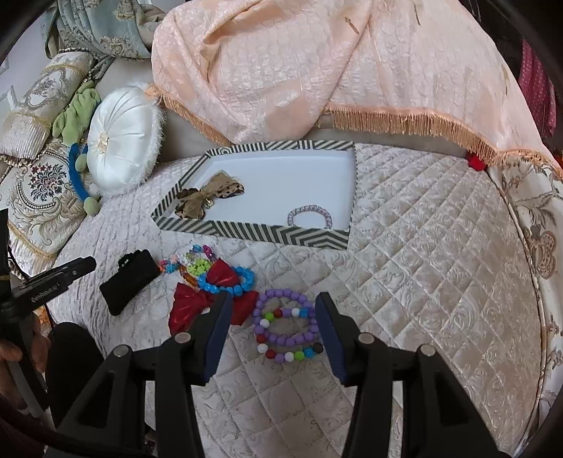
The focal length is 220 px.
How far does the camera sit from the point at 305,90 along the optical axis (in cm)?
35.2

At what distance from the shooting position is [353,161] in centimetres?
34.1

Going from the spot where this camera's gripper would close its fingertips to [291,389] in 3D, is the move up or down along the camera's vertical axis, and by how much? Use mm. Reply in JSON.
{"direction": "down", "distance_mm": 97}

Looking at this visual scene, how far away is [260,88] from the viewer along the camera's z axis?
399 mm

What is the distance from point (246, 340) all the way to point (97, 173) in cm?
71.4

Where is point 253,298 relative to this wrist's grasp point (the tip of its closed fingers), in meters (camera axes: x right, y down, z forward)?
(-0.021, 0.024, 0.090)

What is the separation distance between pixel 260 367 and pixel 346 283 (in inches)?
4.99

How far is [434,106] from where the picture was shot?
0.877 feet

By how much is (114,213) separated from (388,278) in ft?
2.153

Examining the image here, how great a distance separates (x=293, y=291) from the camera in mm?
224

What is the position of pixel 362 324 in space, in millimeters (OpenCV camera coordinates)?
(90, 82, 189)

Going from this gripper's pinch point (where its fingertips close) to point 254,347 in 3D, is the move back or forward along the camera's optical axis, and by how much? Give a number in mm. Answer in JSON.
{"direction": "forward", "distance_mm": 66}

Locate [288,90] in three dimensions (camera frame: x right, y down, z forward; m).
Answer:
(0.035, -0.315, 0.372)

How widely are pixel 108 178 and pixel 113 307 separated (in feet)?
1.569

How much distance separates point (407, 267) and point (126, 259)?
15.59 inches

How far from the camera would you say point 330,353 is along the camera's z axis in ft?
0.267

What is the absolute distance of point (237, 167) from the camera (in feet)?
1.448

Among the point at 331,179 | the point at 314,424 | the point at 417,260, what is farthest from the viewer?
the point at 331,179

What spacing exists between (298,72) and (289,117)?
0.106 m

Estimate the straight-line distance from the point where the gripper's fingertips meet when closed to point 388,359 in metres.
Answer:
0.080

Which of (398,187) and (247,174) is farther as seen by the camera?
(247,174)

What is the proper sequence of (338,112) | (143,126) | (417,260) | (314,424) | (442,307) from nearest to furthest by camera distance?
(314,424)
(442,307)
(417,260)
(338,112)
(143,126)

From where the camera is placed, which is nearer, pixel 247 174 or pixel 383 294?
pixel 383 294

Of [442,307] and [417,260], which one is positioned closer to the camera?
[442,307]

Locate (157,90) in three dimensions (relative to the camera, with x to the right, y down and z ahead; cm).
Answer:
(-33.7, -44.1, 44.8)

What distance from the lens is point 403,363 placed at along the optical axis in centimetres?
6.3

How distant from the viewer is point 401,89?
283 millimetres
